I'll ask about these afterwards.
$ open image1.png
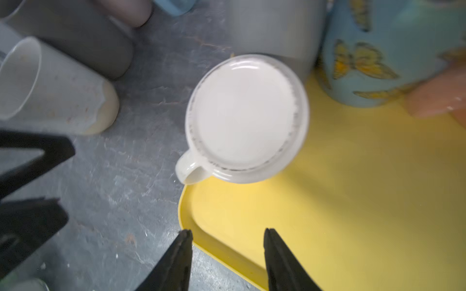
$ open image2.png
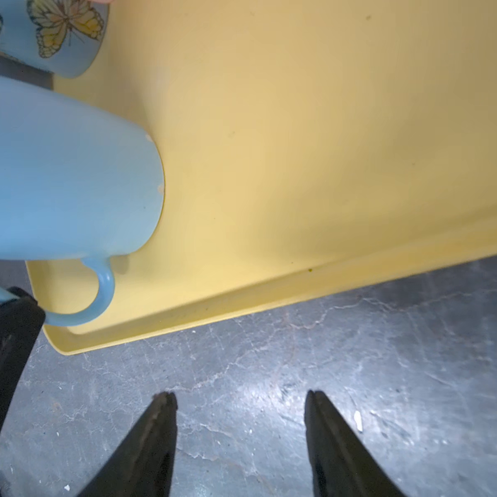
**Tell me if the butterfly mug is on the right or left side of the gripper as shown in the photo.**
left

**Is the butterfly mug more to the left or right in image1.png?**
right

